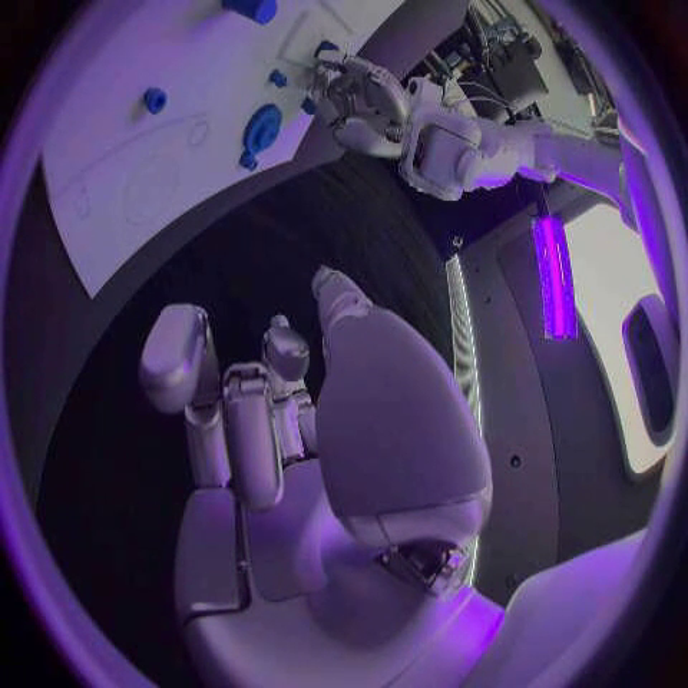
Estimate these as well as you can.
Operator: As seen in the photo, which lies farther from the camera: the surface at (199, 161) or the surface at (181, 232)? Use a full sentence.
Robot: Seen from the camera, of the surface at (199, 161) and the surface at (181, 232) the further one is the surface at (181, 232).
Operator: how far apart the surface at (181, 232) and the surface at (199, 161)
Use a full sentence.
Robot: Measured point to point, the surface at (181, 232) and the surface at (199, 161) are 3.8 in apart.
